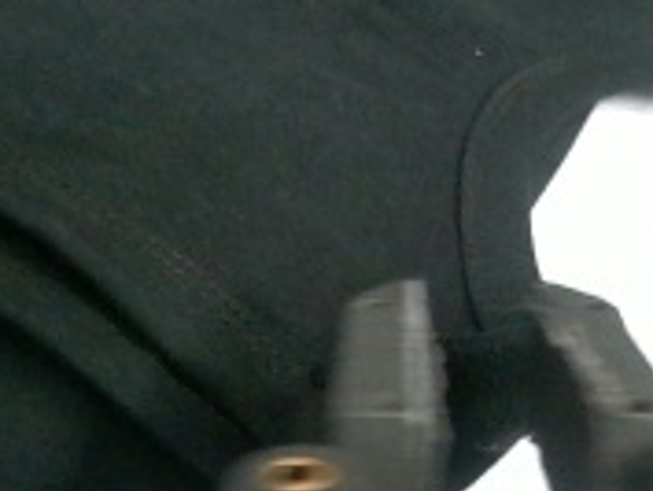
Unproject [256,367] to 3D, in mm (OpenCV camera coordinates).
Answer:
(-11, 20, 129)

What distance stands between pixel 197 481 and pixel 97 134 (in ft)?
0.211

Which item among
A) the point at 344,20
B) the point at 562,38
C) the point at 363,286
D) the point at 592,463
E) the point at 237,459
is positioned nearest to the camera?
the point at 592,463

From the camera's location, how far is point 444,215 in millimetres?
162

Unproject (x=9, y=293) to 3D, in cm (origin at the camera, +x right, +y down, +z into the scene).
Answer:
(-4.8, 0.8, 12.6)

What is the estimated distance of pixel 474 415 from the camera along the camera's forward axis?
11.4 cm

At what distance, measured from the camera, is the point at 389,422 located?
0.249 ft

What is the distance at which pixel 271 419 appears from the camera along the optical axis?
0.397 ft

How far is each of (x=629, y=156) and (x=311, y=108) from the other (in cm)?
8.7

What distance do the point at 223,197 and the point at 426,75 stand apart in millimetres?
59

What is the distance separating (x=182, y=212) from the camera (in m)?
0.145

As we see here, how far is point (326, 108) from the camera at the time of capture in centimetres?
16.7

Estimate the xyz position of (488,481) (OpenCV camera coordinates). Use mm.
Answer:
(29, 42, 138)

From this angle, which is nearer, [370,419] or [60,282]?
[370,419]

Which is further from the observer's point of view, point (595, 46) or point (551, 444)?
point (595, 46)

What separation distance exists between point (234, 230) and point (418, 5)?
80mm

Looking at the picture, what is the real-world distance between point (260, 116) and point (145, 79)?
22 millimetres

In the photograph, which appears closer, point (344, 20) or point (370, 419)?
point (370, 419)

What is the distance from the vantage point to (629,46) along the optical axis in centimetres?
21.0

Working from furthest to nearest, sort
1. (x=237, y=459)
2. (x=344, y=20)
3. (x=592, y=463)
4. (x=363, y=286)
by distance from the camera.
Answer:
1. (x=344, y=20)
2. (x=363, y=286)
3. (x=237, y=459)
4. (x=592, y=463)

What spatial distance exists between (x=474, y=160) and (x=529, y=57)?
0.042 meters

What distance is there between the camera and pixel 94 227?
133 mm

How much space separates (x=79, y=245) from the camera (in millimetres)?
129
